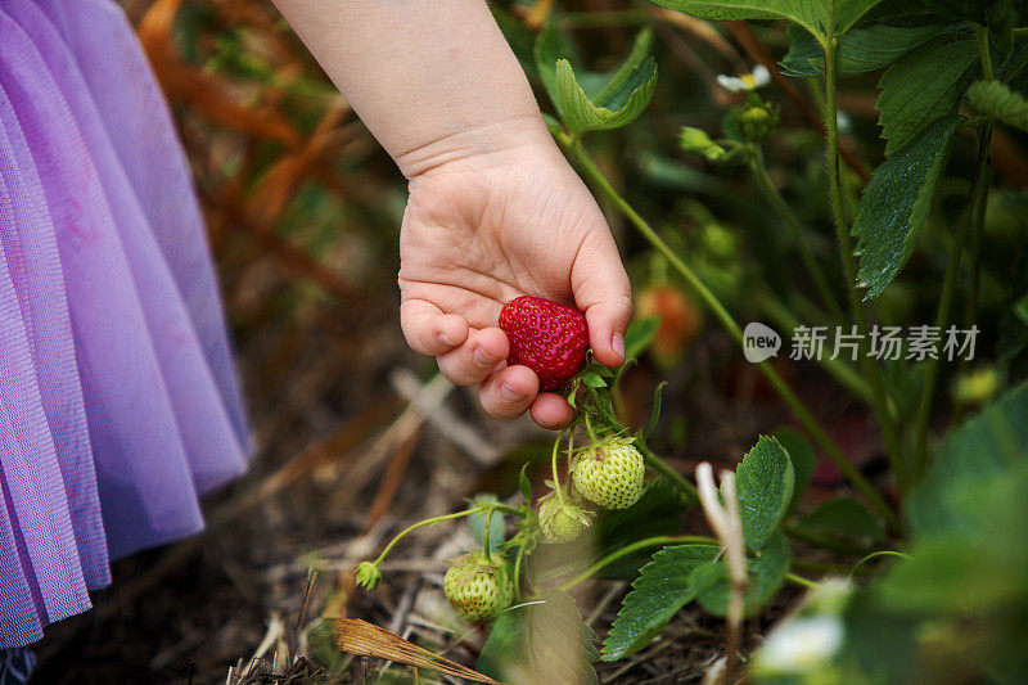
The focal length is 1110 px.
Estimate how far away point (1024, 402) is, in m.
0.264
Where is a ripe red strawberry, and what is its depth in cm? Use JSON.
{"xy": [545, 338], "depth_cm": 33.8}
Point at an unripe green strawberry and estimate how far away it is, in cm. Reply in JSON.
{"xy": [478, 587], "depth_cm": 33.2}
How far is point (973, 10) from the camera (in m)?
0.314
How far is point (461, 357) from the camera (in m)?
0.347
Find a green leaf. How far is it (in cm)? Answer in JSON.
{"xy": [900, 204], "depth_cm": 33.7}
